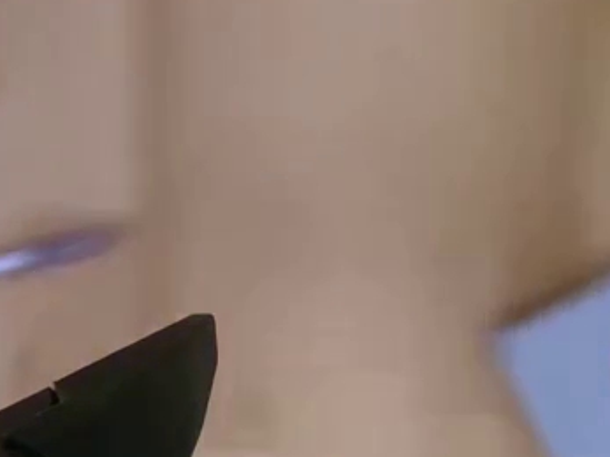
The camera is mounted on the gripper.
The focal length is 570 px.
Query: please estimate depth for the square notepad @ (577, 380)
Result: Around 16.6 centimeters.
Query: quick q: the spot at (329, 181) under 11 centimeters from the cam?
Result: No.
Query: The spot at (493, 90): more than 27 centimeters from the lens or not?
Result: No.
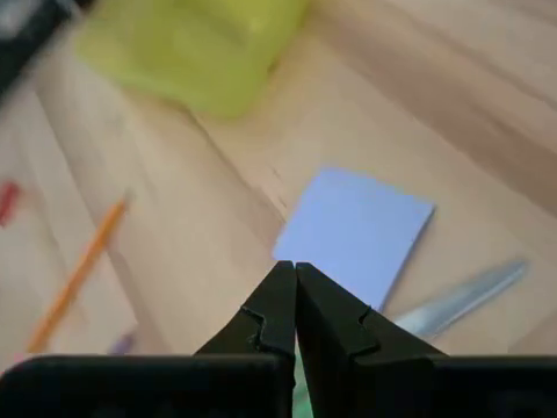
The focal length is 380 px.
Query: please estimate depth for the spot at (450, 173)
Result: Around 22.6 centimeters.
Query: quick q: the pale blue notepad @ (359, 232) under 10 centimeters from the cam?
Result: No.
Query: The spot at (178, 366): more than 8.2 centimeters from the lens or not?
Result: No.
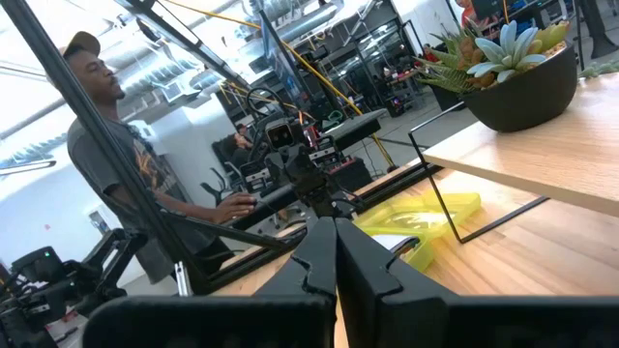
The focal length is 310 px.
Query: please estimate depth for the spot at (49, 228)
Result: Around 486.7 centimeters.
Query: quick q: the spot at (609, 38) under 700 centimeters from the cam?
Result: Yes.
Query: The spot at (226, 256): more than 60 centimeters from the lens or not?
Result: Yes.
